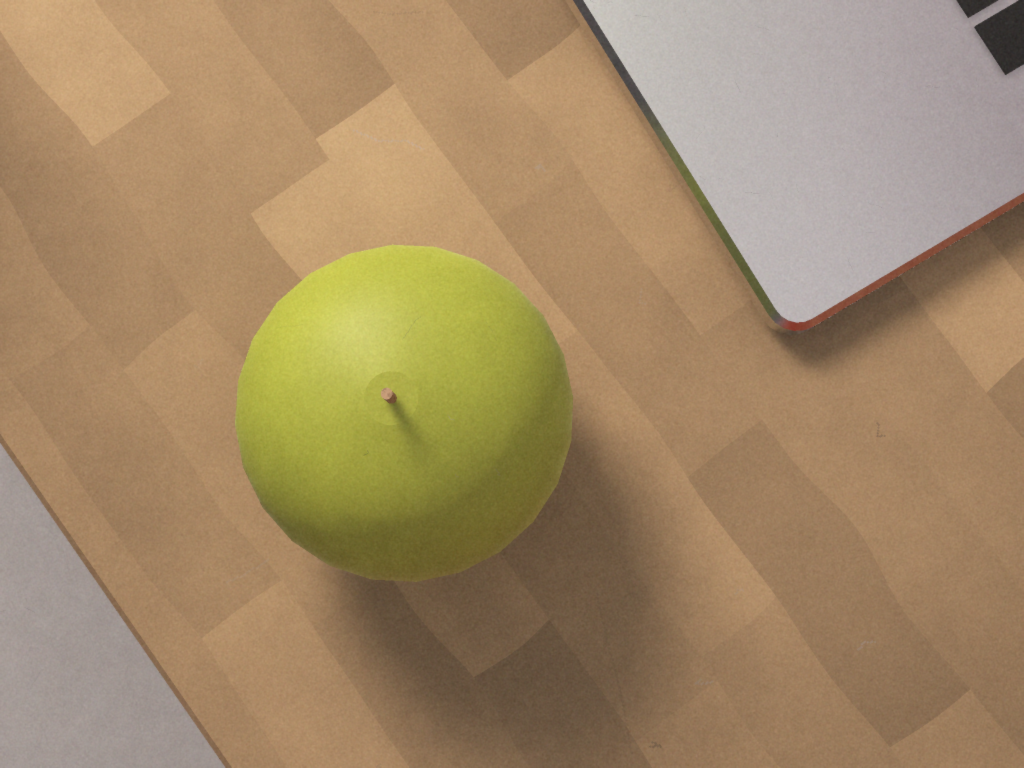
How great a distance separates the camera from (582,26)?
0.381 meters

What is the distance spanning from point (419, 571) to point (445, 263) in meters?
0.073

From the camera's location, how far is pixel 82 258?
1.241ft

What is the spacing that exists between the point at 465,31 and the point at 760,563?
172 mm

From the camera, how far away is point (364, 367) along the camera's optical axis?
298mm

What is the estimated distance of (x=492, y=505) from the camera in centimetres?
30.6

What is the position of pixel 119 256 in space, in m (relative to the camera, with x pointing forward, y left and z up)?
(0.378, 0.111, 0.036)

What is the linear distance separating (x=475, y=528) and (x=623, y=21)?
15.4 cm

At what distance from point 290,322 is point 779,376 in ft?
0.464

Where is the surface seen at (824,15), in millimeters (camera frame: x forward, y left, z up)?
(372, -87, 102)

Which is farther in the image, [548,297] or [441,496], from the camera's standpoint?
[548,297]

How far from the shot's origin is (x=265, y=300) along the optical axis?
0.377 m

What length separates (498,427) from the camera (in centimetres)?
30.1

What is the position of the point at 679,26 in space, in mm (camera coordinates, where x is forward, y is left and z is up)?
(372, -46, 99)

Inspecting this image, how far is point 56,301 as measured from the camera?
0.377 metres

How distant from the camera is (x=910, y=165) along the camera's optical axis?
1.205ft

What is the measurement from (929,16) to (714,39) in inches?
2.36

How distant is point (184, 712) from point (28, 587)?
195 mm

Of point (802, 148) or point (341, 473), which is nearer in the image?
point (341, 473)

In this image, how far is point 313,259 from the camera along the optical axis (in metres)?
0.378
